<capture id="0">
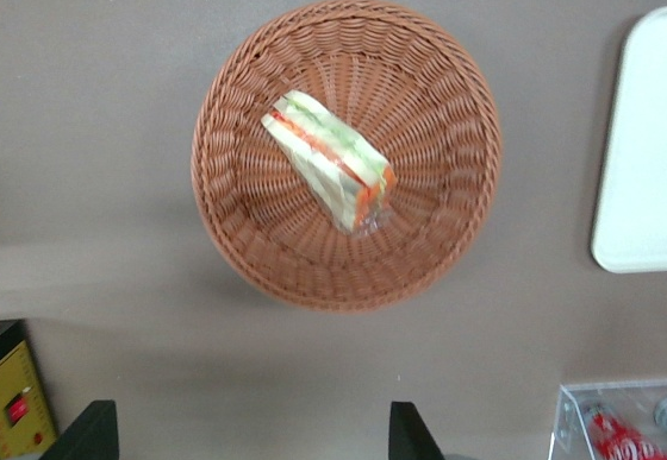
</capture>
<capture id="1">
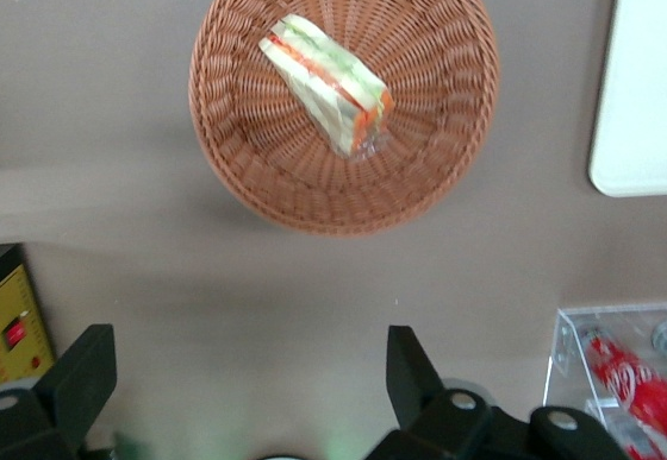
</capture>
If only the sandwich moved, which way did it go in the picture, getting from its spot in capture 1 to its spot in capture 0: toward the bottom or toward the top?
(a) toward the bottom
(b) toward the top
(a)
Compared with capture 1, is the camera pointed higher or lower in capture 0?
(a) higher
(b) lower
(a)
